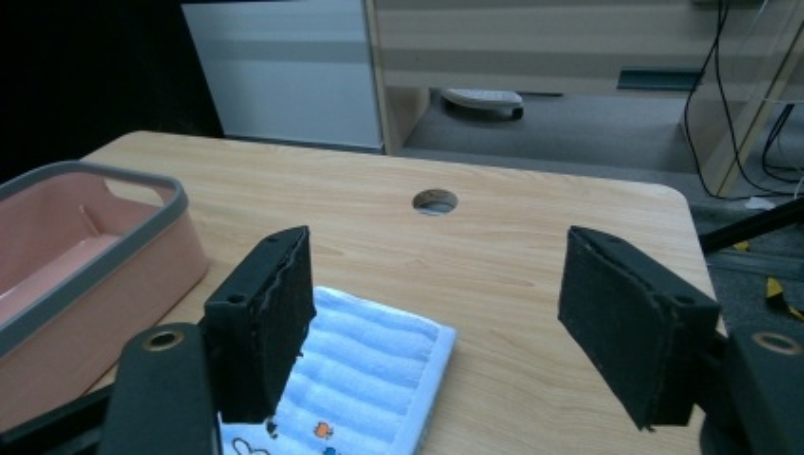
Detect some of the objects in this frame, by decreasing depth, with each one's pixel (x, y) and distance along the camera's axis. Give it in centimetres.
black cable: [774, 133]; 122.9 cm
pink storage basket: [91, 256]; 42.3 cm
blue folded towel: [366, 380]; 26.9 cm

